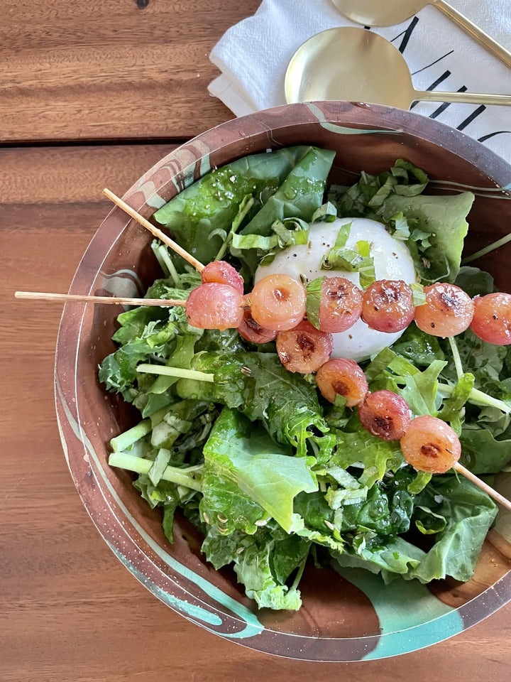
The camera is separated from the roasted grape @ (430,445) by 0.33m.
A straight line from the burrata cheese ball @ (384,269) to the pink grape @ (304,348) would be 0.06m long.
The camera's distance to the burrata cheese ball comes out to 0.36m.
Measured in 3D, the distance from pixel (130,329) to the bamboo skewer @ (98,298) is 0.04m.
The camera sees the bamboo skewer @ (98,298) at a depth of 0.32m.
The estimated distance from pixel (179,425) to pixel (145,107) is 0.17m.
